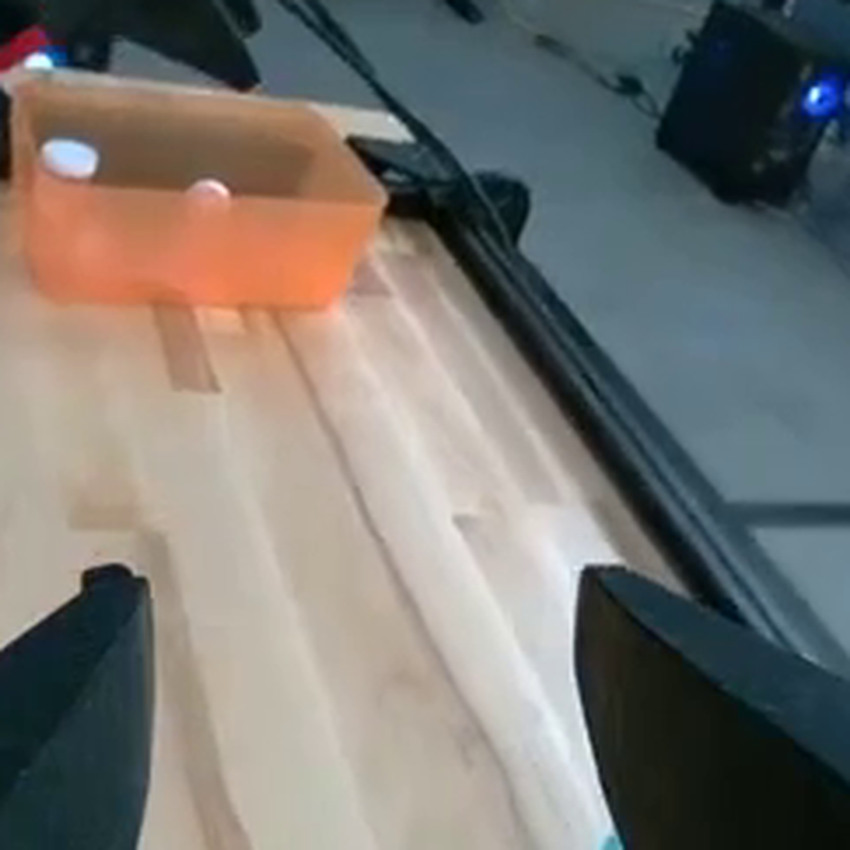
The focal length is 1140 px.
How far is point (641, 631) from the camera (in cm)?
9.0
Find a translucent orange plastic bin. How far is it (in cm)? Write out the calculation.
Pixel: (131, 246)
Endpoints: (16, 187), (383, 201)
Size in the image = sqrt((383 - 16)^2 + (201 - 187)^2) = 367 px
True size: about 19.9 cm
Depth = focal length * true size / size in the image = 1140 * 19.9 / 367 = 61.8 cm
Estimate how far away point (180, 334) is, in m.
0.572
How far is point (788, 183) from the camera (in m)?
3.417
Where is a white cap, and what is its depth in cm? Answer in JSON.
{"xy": [68, 159], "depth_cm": 56.4}
